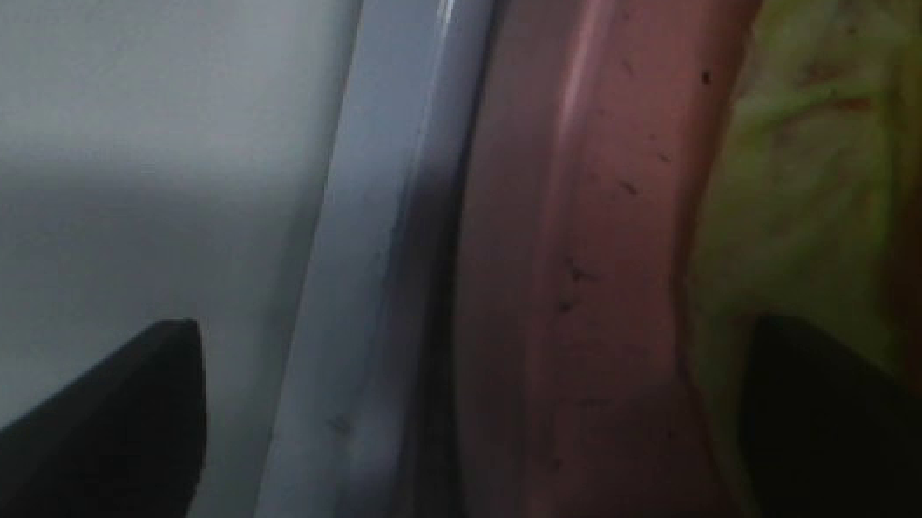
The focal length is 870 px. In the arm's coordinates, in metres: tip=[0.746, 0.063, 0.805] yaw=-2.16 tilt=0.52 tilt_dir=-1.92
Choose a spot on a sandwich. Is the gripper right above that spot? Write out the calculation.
Sandwich: at (833, 122)
Going straight down, the gripper lands at: (472, 381)
Offset right in the image ≈ 0.043 m
Offset up in the image ≈ 0.037 m
Image right, in the arm's axes = (cos(yaw), sin(yaw)) = (cos(-2.16), sin(-2.16)) = (-0.556, -0.831)
Image up, in the arm's axes = (-sin(yaw), cos(yaw)) = (0.831, -0.556)
Move = offset right × image right + offset up × image up = 0.043 × (-0.556, -0.831) + 0.037 × (0.831, -0.556) = (0.007, -0.056) m
New position = tip + move = (0.746, 0.063) + (0.007, -0.056) = (0.753, 0.007) m
Distance to move = √(0.007² + (-0.056)²) = 0.056 m
Lined up (within 0.02 m)? 0.056 ≥ 0.02, so no
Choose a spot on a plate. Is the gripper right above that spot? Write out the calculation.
Plate: at (591, 225)
Going straight down, the gripper lands at: (472, 381)
Offset right in the image ≈ 0.012 m
Offset up in the image ≈ 0.024 m
Image right, in the arm's axes = (cos(yaw), sin(yaw)) = (cos(-2.16), sin(-2.16)) = (-0.556, -0.831)
Image up, in the arm's axes = (-sin(yaw), cos(yaw)) = (0.831, -0.556)
Move = offset right × image right + offset up × image up = 0.012 × (-0.556, -0.831) + 0.024 × (0.831, -0.556) = (0.013, -0.023) m
New position = tip + move = (0.746, 0.063) + (0.013, -0.023) = (0.759, 0.040) m
Distance to move = √(0.013² + (-0.023)²) = 0.026 m
Lined up (within 0.02 m)? 0.026 ≥ 0.02, so no
